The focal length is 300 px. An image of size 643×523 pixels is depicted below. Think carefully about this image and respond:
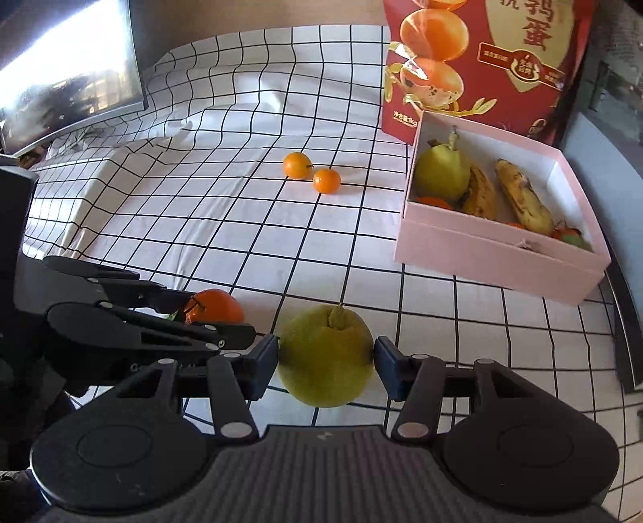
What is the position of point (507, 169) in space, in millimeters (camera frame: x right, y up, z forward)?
(220, 122, 298)

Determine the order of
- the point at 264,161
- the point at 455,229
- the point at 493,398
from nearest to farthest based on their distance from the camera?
the point at 493,398
the point at 455,229
the point at 264,161

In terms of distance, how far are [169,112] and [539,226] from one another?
1.912ft

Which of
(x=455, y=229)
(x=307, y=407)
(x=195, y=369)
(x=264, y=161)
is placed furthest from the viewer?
(x=264, y=161)

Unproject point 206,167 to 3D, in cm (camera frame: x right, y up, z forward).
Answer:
(-16.5, 14.6, 38.5)

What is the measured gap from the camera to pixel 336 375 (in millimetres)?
113

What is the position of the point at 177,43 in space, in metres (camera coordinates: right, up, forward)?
(-0.269, 0.422, 0.389)

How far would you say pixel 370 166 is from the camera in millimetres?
357

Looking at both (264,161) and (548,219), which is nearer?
(548,219)

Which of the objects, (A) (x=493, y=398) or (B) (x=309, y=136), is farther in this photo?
(B) (x=309, y=136)

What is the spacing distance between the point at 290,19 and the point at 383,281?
0.428m

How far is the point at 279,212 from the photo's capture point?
0.312m

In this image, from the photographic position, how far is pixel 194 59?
41.1 cm

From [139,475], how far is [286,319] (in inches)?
7.72

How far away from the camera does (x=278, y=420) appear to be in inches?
7.28

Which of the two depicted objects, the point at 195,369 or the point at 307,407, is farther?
the point at 307,407

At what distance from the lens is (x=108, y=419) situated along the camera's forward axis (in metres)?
0.049

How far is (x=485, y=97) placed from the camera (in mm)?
281

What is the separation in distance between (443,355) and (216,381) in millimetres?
181

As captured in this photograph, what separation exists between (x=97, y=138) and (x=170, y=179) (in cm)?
34.3

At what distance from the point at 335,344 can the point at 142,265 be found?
25.8 cm

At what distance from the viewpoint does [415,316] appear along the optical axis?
22.9 centimetres

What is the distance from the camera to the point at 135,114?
456mm
